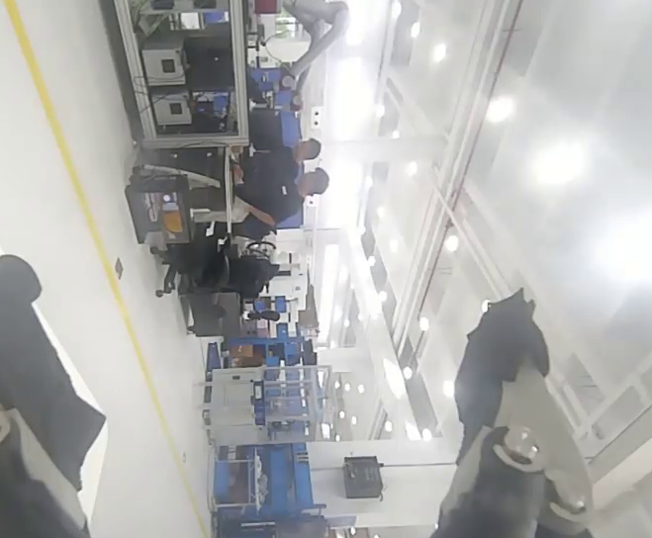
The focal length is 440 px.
Find the depth of the spot at (363, 74).
Answer:
6.27 m
Looking at this photo, what's the depth of the spot at (645, 154)?
Answer:
3.86 m
Depth estimate for the spot at (125, 111), please.
Answer:
3.11 m
